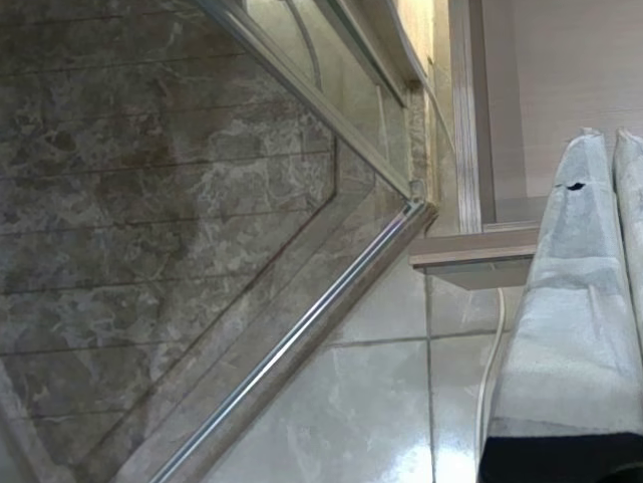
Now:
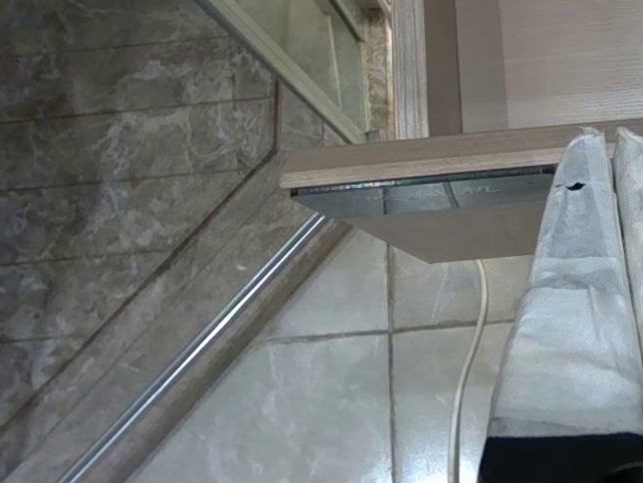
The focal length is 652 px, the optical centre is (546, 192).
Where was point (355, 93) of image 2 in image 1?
[400, 149]
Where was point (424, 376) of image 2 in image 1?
[456, 372]
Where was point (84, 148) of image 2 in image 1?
[184, 191]
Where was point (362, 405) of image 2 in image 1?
[407, 395]
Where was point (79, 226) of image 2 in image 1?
[182, 254]
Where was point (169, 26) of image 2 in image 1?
[248, 91]
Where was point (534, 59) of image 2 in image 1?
[545, 146]
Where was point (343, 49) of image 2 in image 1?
[390, 113]
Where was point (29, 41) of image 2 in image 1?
[136, 103]
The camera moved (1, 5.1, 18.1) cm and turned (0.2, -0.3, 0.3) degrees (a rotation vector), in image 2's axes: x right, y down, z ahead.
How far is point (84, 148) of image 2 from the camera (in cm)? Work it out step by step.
In image 1: (184, 191)
Lens distortion: small
Without the rotation = (184, 191) rotated by (-0.2, 0.3, -0.3) degrees = (188, 195)
Disparity in x = 188 - 84 = 104 px
Pixels from centre = 188 - 546 = -358 px
Depth = (focal length * move right - pixels from centre * move ahead) / disparity = (652 * 1 - (-358) * 18.1) / 104 = (652 - (-6479.8)) / 104 = 7131.8 / 104 = 68.6 cm
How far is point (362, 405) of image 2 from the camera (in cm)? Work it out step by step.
In image 1: (407, 395)
Lens distortion: small
Without the rotation = (407, 395) rotated by (-0.2, 0.3, -0.3) degrees = (411, 398)
Disparity in x = 411 - 362 = 49 px
Pixels from centre = 411 - 546 = -135 px
Depth = (focal length * move right - pixels from centre * move ahead) / disparity = (652 * 1 - (-135) * 18.1) / 49 = (652 - (-2443.5)) / 49 = 3095.5 / 49 = 63.2 cm
